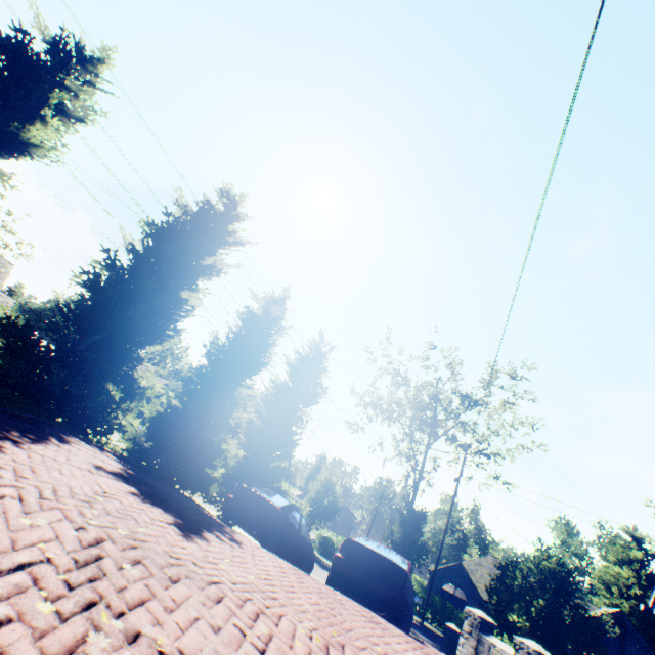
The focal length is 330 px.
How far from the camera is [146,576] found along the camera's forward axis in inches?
109

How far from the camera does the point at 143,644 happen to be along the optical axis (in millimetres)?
2004

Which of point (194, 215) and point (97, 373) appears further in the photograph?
point (194, 215)

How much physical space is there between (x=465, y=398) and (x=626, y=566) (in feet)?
154

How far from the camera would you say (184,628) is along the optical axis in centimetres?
237

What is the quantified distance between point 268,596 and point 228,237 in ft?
38.6

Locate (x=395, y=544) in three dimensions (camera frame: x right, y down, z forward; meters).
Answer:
(5.19, 16.57, 24.95)

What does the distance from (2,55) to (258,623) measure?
1232 cm

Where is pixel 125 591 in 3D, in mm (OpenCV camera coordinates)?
(-1488, 1939, 2410)

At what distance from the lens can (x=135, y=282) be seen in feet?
36.7

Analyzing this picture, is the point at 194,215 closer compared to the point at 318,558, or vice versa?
the point at 194,215

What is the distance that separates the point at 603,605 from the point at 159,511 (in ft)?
253

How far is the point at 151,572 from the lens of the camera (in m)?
2.87

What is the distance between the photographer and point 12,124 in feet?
23.5

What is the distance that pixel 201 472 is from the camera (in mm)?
13656

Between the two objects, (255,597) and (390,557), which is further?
(390,557)

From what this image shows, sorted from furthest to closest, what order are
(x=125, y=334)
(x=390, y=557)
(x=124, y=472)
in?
(x=125, y=334) → (x=390, y=557) → (x=124, y=472)

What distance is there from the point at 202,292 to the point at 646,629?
256 feet

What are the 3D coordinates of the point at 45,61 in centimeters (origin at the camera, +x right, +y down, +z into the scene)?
(-672, -633, 780)

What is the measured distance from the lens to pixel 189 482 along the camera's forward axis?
13180mm

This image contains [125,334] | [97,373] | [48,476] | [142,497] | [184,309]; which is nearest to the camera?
[48,476]

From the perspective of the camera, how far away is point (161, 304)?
10922 millimetres

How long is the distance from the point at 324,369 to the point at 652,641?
228ft
